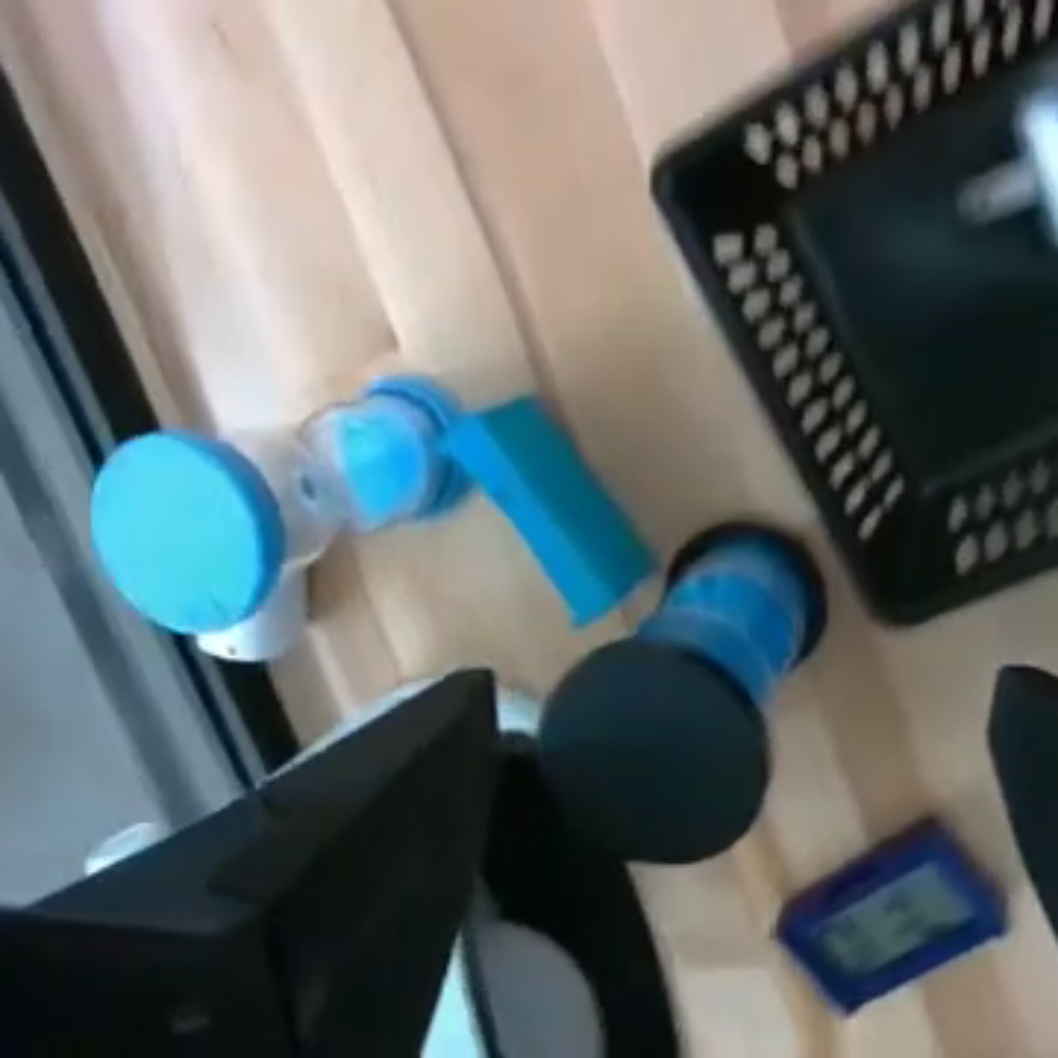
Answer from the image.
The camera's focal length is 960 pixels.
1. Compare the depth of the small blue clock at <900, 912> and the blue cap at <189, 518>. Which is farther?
small blue clock
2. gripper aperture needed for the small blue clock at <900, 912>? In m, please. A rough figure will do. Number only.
0.04
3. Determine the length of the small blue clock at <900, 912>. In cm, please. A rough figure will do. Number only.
6
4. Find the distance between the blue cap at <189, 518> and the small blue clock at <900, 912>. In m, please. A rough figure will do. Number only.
0.21
